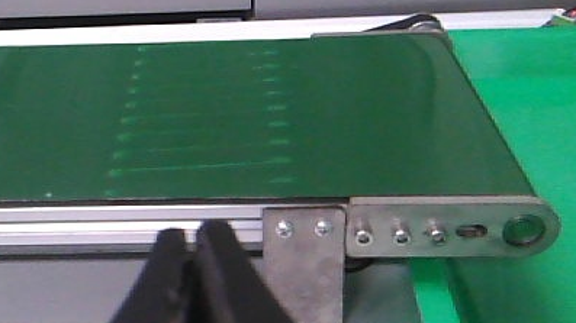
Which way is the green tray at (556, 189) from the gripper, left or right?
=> right
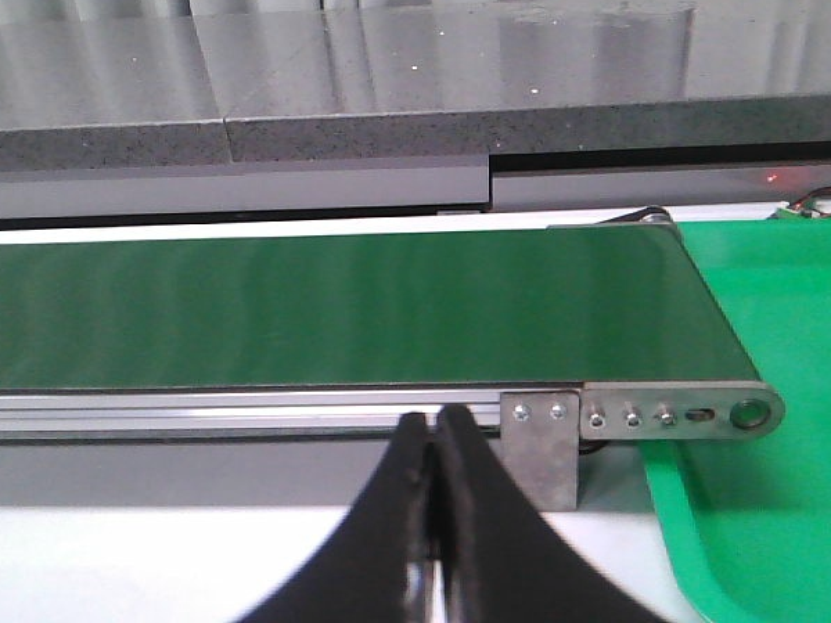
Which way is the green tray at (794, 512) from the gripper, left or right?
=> right
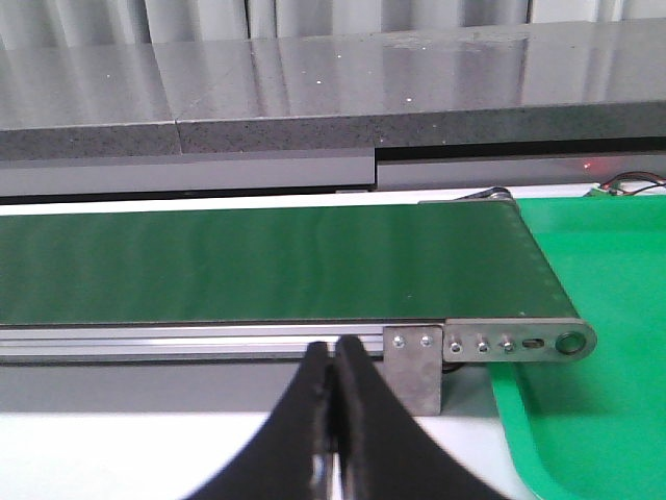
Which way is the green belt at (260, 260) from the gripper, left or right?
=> left
